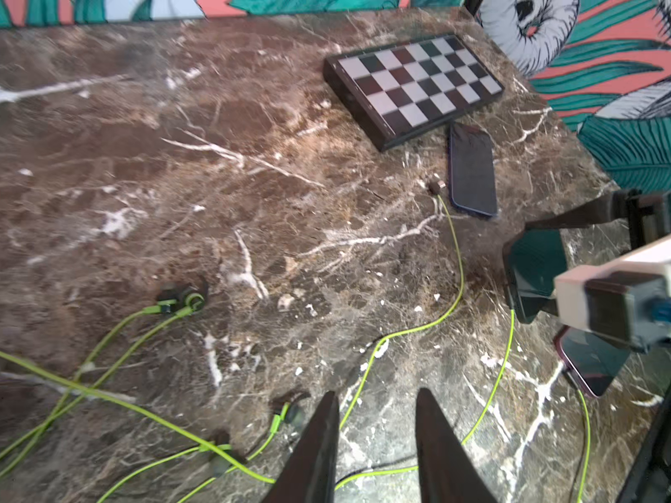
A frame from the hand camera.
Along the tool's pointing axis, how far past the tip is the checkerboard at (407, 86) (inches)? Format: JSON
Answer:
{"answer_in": 15.6}
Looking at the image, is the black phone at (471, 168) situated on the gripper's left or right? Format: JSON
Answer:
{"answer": "right"}
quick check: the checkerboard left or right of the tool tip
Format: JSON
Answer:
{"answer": "right"}
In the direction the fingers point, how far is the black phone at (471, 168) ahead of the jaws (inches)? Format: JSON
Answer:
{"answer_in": 13.8}
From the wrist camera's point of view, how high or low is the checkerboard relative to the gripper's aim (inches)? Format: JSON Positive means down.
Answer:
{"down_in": -3.7}
